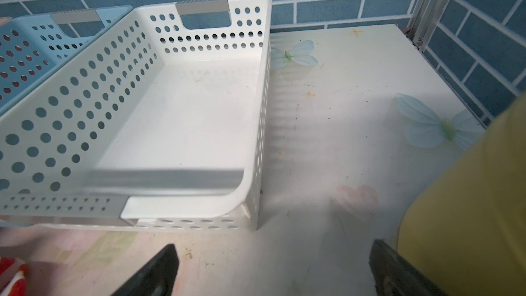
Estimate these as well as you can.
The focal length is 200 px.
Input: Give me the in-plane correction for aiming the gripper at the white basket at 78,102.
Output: 20.8 cm left and 2.6 cm up.
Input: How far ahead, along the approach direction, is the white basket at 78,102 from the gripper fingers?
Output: 14.0 cm.
